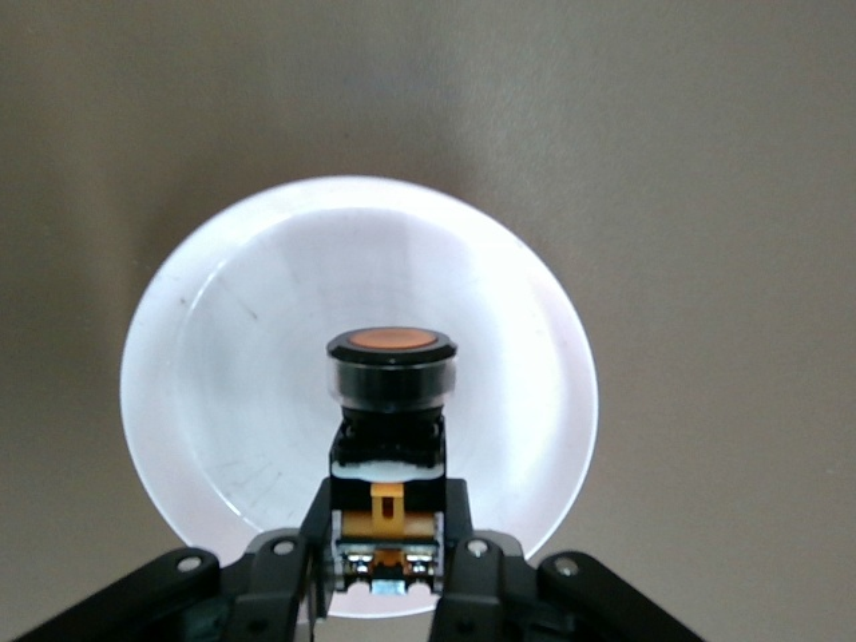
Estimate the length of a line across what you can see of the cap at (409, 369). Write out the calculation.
Physical size ≈ 3.2 cm
Opposite edges: (331, 369), (454, 369)
Size in pixels = 454 - 331 = 123 px
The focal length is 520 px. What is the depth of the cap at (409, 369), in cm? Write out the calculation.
Distance from the camera = focal length · physical size / size in pixels = 520 · 3.2 / 123 = 13.5 cm
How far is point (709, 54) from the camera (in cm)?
18.4
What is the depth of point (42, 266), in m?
0.205
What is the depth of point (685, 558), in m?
0.239
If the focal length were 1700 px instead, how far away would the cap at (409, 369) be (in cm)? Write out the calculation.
Distance from the camera = focal length · physical size / size in pixels = 1700 · 3.2 / 123 = 44.2 cm
